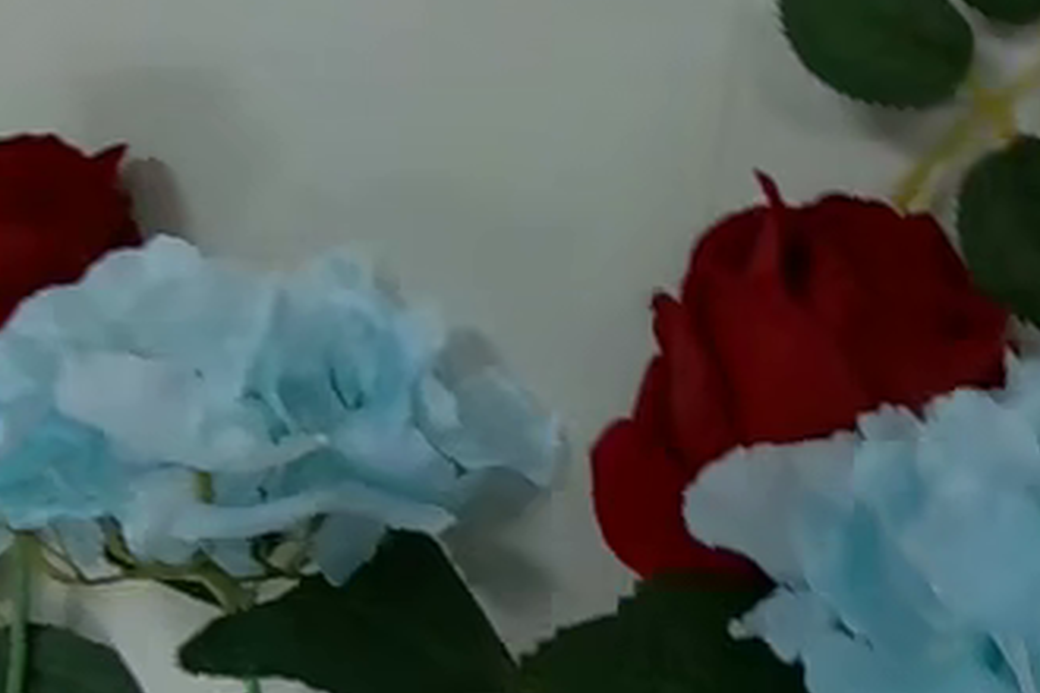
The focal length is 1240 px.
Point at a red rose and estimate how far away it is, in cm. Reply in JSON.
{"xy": [773, 319], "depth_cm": 22.6}
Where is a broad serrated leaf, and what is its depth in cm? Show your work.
Location: (858, 26)
Endpoints: (786, 29), (969, 29)
Size in the image = 969 - 786 = 183 px
True size: about 3.8 cm
Distance from the camera = focal length * true size / size in the image = 1240 * 3.8 / 183 = 25.7 cm
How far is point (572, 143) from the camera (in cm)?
31.2
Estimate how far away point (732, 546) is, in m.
0.217
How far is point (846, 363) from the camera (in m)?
0.219
